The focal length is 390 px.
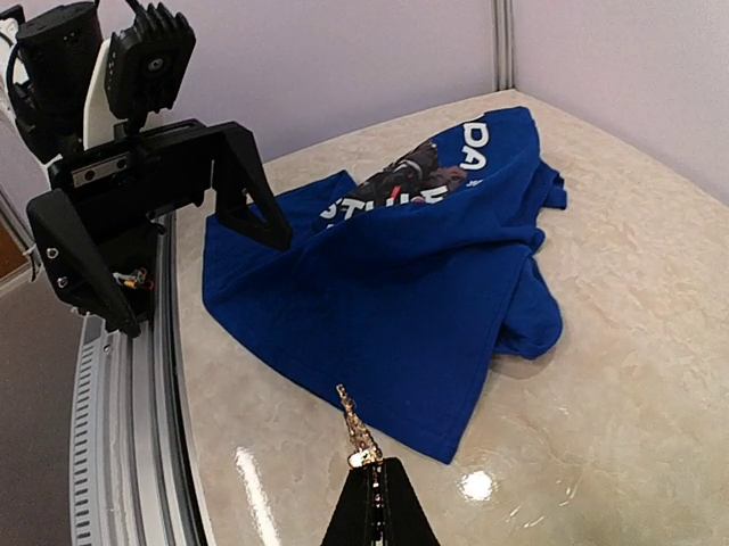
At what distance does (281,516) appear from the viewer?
23.5 cm

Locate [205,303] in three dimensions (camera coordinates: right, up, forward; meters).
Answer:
(-0.176, -0.031, 0.394)

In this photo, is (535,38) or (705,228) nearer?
(705,228)

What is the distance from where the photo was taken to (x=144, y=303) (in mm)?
401

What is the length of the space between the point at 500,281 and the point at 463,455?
146mm

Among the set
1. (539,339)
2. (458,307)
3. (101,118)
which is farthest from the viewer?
(458,307)

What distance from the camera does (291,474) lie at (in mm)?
258

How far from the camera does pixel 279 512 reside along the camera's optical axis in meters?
0.237

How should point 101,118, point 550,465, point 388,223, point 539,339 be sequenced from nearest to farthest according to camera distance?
point 101,118 → point 550,465 → point 539,339 → point 388,223

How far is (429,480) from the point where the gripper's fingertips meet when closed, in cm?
18.0

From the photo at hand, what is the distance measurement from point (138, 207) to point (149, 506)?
9.32 inches

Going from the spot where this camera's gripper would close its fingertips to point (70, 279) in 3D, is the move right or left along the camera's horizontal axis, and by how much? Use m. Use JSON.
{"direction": "left", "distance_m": 0.153}

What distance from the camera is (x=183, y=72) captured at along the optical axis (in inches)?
5.84

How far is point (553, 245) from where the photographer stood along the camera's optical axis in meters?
0.383

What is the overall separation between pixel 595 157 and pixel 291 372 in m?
0.512

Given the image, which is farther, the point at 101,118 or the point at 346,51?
the point at 346,51

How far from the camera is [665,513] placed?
180 millimetres

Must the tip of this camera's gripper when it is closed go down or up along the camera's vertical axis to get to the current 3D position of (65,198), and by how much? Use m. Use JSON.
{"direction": "up", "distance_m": 0.088}

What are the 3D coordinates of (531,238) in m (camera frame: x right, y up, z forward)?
(0.164, 0.036, 0.365)

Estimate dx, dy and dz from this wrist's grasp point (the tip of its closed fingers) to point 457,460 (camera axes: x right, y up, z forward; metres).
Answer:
(0.062, -0.079, 0.156)

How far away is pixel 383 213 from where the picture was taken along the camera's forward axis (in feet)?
1.141

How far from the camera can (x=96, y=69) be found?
0.440 feet

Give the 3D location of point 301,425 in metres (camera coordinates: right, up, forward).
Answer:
(-0.053, -0.120, 0.287)

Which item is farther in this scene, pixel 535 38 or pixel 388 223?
pixel 535 38

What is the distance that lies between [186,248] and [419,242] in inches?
12.76

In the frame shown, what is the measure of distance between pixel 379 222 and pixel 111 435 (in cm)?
32.9

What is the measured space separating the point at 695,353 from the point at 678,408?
6.5 centimetres
